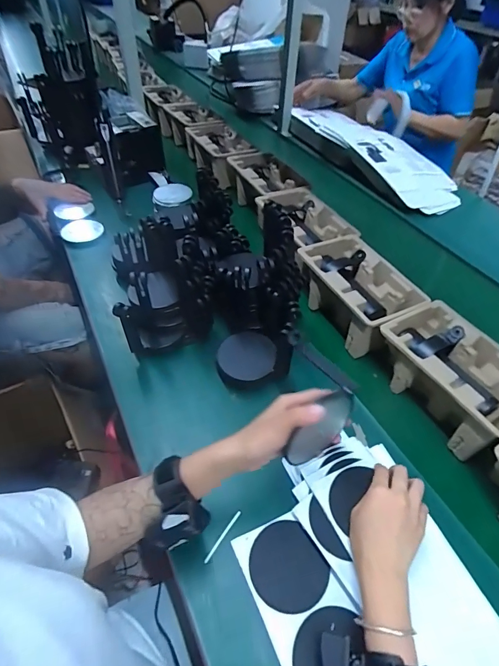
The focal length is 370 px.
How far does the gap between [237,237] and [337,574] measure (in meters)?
0.543

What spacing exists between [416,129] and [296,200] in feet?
2.763

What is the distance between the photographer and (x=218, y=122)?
1195 millimetres

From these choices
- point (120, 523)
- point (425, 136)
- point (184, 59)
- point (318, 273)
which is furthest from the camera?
point (184, 59)

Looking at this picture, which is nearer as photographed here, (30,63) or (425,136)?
(425,136)

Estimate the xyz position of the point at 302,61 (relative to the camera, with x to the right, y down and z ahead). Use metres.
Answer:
(0.226, -1.143, 1.563)

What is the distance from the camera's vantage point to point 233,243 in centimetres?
68.8

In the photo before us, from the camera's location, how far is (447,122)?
1.380 m

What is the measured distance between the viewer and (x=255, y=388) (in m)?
0.592

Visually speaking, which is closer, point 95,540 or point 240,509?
point 95,540

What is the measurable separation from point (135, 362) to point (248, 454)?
346mm

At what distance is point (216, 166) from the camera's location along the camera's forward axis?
1.049 m

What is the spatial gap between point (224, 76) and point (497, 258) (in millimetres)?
1630

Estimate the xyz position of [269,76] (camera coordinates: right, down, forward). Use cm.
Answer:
(8.6, -110.4, 160.1)

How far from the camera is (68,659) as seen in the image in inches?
9.90

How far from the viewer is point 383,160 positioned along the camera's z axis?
3.877 ft

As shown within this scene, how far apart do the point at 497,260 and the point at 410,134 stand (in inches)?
28.24

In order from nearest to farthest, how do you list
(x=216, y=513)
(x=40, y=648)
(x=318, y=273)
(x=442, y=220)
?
(x=40, y=648)
(x=216, y=513)
(x=318, y=273)
(x=442, y=220)

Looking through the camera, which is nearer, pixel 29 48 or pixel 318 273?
pixel 318 273

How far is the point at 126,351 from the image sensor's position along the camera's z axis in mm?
669

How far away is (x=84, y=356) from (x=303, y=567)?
703 millimetres

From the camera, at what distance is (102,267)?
798 millimetres

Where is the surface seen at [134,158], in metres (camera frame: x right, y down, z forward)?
(-0.316, -0.479, 1.039)
